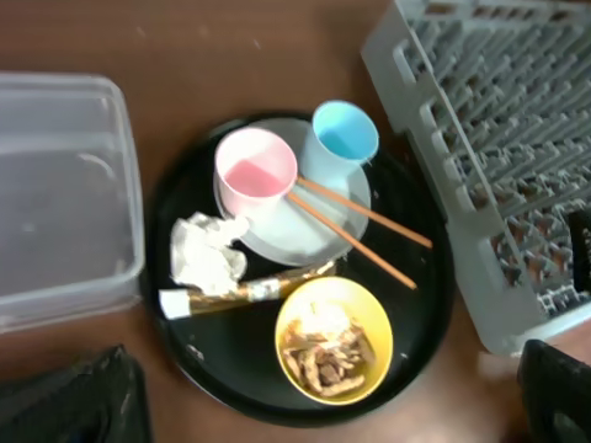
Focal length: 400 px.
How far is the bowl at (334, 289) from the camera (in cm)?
38.1
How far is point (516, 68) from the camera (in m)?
0.669
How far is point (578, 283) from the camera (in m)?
0.393
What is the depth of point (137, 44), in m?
0.490
